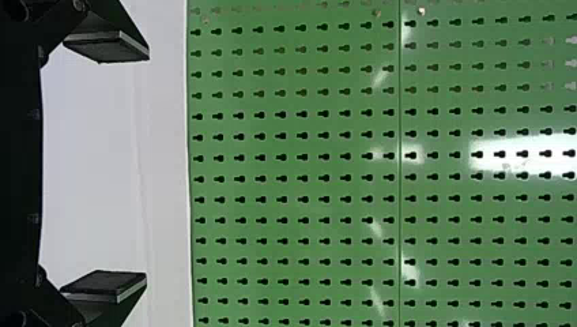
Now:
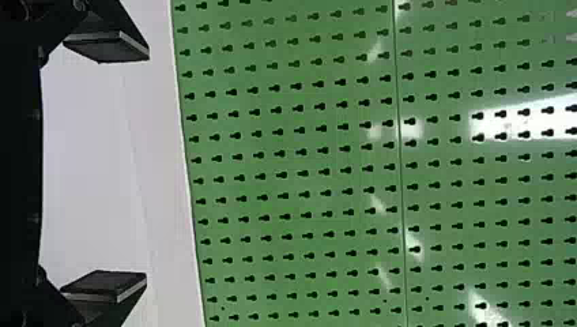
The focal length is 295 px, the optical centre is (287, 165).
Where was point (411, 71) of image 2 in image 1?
[414, 107]
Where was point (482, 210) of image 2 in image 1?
[479, 248]
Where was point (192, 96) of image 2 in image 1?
[200, 115]
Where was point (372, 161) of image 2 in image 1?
[371, 191]
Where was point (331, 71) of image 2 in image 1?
[336, 102]
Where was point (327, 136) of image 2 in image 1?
[329, 165]
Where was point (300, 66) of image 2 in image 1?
[306, 95]
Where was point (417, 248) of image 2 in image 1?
[412, 281]
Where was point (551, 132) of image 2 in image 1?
[549, 175]
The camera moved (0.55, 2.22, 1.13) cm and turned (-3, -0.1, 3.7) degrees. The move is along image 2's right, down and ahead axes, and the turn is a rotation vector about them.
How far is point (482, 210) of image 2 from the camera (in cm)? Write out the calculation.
Match in image 1: (479, 248)
Lens distortion: small
Without the rotation = (479, 248) rotated by (3, 0.1, -3.7) degrees = (482, 219)
Disparity in y = 219 - 210 = 9 px, too small to triangulate
Depth ~ 66.8 cm
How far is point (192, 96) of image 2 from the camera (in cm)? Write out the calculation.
Match in image 1: (200, 115)
Lens distortion: small
Without the rotation = (200, 115) rotated by (3, 0.1, -3.7) degrees = (196, 105)
Disparity in y = 105 - 96 = 9 px, too small to triangulate
Depth ~ 69.2 cm
